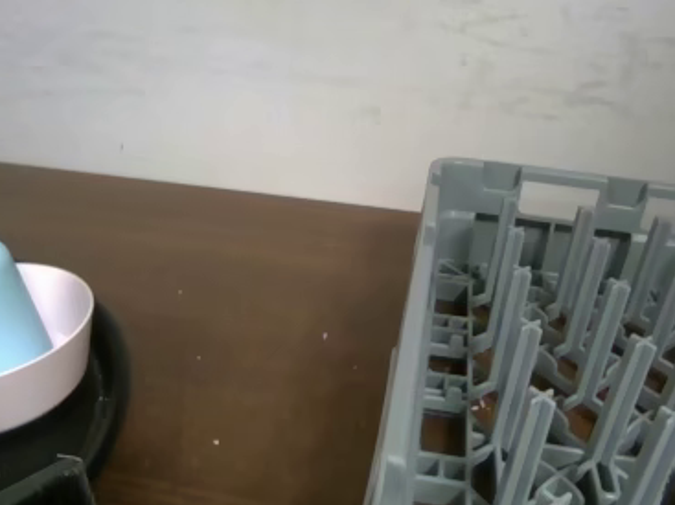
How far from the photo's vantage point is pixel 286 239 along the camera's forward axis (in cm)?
55.3

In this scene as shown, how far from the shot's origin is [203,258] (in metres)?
0.514

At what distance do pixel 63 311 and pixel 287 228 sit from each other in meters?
0.251

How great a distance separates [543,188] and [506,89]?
10.3cm

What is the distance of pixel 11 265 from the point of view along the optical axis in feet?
1.037

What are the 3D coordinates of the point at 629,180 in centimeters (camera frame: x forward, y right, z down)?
(42.5, 21.5, -5.3)

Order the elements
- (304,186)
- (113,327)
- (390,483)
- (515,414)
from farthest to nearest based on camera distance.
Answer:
(304,186)
(113,327)
(515,414)
(390,483)

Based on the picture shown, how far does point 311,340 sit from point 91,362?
0.460ft

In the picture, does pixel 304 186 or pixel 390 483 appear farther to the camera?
pixel 304 186

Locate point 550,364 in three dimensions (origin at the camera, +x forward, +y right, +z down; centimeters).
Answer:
(37.4, 13.8, 7.2)

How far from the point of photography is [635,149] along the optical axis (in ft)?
1.803

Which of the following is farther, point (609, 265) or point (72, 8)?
point (72, 8)

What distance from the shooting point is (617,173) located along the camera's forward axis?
1.849 feet

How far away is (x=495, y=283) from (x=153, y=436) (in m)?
0.258

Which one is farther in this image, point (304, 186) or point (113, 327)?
point (304, 186)

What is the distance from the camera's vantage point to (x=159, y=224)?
0.567 m

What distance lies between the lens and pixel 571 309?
43.8 centimetres

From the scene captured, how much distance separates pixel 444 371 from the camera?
14.82 inches

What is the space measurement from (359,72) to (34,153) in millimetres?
370

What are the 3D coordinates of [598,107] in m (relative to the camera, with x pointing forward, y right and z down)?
(0.540, 0.241, -0.134)

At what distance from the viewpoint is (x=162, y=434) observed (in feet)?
1.090

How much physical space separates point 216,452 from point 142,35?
1.421 feet

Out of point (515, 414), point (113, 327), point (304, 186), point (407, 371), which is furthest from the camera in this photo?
point (304, 186)
